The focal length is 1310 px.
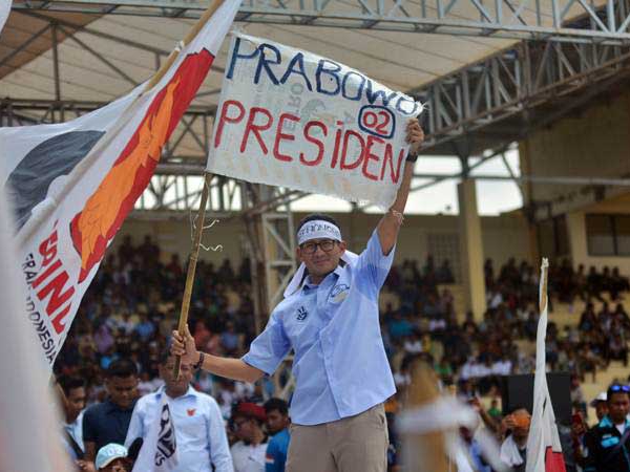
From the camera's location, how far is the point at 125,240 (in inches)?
1253

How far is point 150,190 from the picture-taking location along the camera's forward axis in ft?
80.3

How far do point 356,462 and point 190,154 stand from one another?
697 inches

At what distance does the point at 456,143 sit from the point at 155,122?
26.9m

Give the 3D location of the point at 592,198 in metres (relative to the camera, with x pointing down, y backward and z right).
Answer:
(-0.95, -33.33, 7.04)

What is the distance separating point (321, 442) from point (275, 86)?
162 centimetres

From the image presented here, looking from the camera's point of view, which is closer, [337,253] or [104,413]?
[337,253]

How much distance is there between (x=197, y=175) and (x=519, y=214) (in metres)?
14.9

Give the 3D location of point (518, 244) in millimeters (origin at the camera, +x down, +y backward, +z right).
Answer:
(253, -37288, 5768)

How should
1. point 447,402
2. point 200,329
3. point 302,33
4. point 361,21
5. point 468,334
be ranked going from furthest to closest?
point 468,334 → point 200,329 → point 302,33 → point 361,21 → point 447,402

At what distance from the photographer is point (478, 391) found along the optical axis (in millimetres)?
24848

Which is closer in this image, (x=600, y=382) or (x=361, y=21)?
(x=361, y=21)

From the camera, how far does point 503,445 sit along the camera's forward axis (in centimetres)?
1035

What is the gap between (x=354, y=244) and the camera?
116 ft

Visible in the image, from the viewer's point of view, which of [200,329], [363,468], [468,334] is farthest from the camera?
[468,334]

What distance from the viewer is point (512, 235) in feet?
123

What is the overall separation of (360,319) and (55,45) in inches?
509

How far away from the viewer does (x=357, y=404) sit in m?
5.51

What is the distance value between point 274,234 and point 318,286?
15.6m

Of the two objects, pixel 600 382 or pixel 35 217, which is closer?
pixel 35 217

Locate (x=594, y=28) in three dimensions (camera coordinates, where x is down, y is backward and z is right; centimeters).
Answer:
(-275, -1740, 371)

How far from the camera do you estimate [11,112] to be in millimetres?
17646

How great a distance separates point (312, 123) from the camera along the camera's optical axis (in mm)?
6004
